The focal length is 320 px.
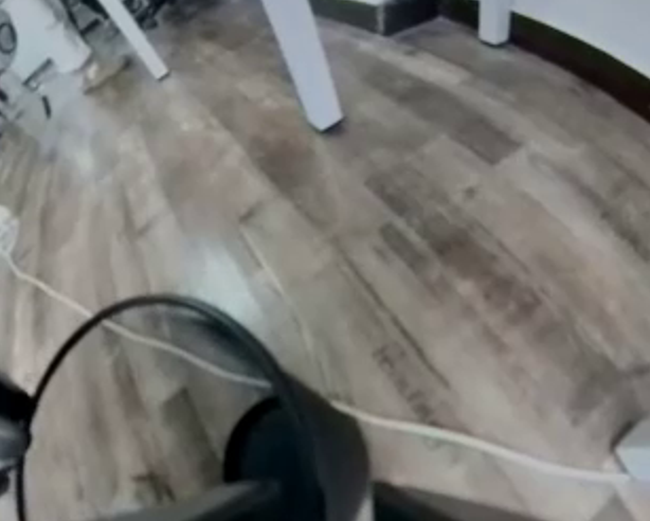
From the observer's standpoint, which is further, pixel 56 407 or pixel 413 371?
pixel 56 407

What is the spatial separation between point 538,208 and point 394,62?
520 millimetres

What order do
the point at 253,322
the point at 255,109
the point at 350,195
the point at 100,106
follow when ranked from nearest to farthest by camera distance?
the point at 253,322 → the point at 350,195 → the point at 255,109 → the point at 100,106

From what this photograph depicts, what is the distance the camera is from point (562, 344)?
0.33m

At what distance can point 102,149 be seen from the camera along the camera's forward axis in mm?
983

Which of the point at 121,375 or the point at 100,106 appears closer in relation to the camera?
the point at 121,375

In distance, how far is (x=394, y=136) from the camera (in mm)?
590

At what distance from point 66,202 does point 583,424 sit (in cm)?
134.7

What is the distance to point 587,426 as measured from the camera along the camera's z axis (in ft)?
0.90

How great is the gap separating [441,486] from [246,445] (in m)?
0.25

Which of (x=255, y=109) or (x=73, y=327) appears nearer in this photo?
(x=73, y=327)

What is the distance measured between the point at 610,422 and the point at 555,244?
0.25 metres

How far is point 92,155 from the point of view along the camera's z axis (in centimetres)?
99.6

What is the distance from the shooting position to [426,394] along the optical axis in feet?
1.13

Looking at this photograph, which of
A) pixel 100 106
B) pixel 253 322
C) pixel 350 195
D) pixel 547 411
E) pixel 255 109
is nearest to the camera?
pixel 547 411

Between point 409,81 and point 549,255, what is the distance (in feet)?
1.61

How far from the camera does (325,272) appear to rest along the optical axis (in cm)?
47.2

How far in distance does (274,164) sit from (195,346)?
0.38 meters

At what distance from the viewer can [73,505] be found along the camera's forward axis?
0.36 metres

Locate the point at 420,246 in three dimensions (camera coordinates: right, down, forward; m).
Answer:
(0.136, -0.022, 0.454)

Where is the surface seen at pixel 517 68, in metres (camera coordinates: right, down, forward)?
(0.423, -0.449, 0.633)

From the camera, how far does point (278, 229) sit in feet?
1.77

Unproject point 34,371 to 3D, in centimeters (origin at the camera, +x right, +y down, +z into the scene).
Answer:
(-67.3, 22.0, 55.0)
